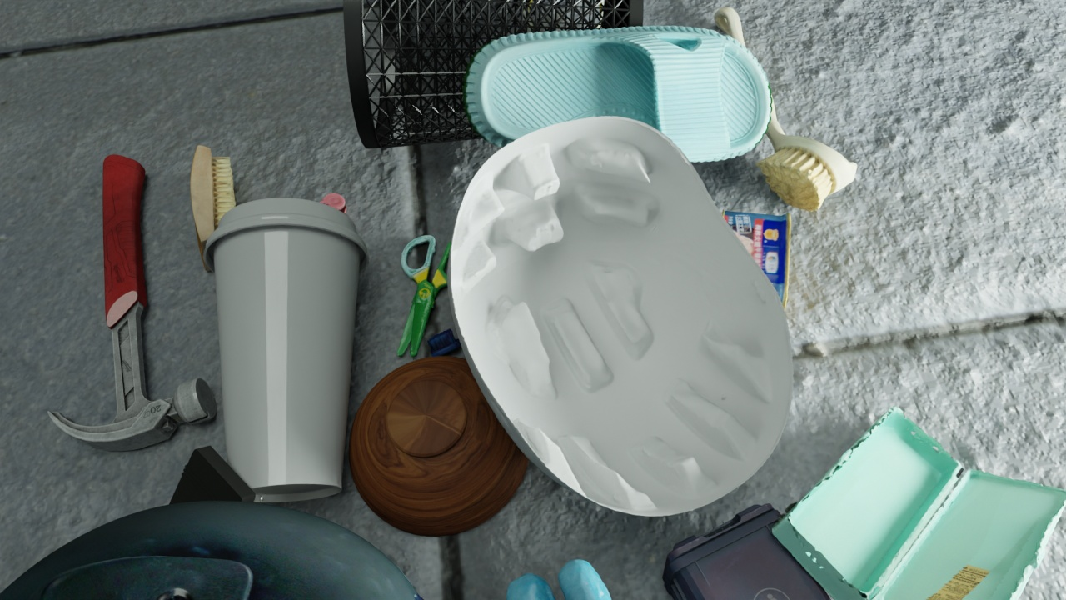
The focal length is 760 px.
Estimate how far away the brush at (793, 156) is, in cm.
74.9
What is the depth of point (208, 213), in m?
0.71
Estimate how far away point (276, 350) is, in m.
0.55
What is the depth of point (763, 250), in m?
0.63
